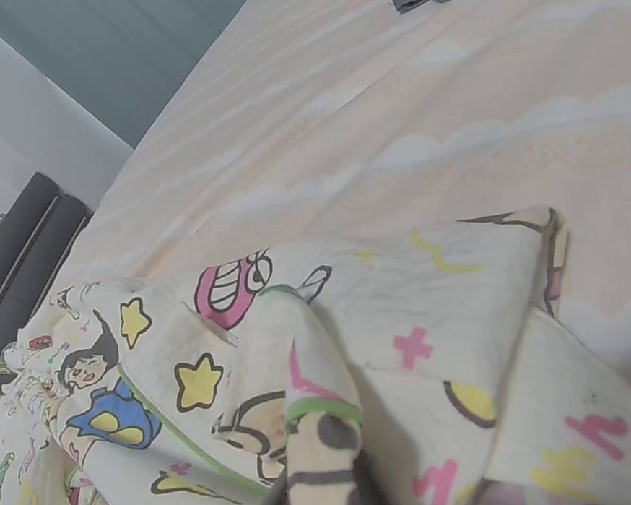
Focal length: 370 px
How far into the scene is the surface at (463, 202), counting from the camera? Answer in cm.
The camera is 12 cm from the surface at (463, 202).
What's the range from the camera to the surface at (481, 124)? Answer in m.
The depth is 0.14 m.
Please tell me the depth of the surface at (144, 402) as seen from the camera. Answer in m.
The camera is 0.14 m from the surface at (144, 402).
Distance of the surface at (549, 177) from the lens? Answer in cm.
Looks like 11 cm.
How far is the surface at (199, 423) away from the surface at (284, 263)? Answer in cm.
I'd say 7 cm.
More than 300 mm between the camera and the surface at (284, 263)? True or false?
false
